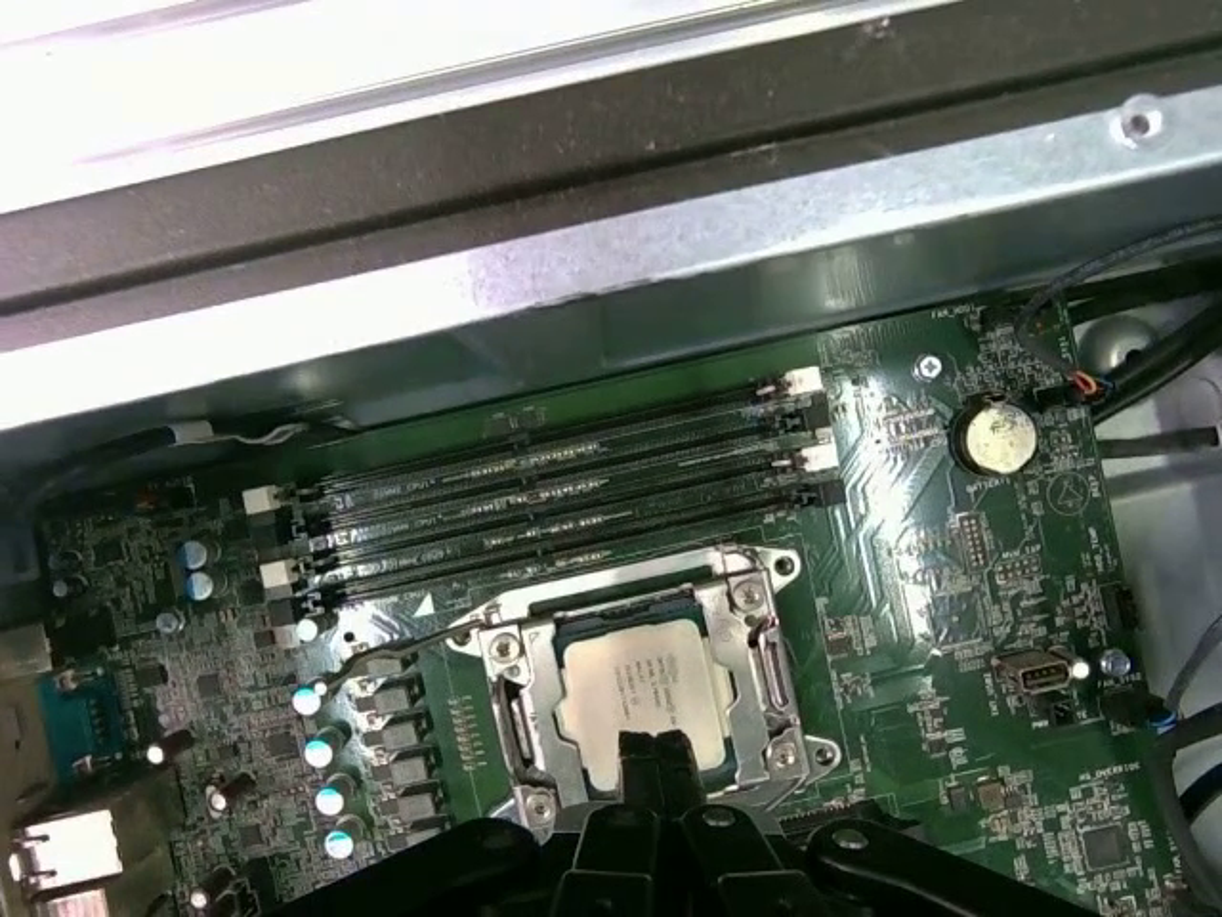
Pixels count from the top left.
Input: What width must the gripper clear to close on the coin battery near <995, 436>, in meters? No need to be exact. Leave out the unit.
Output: 0.02
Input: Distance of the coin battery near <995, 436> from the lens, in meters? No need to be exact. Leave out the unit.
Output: 0.21
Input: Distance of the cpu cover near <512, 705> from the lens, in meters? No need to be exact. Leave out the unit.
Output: 0.21
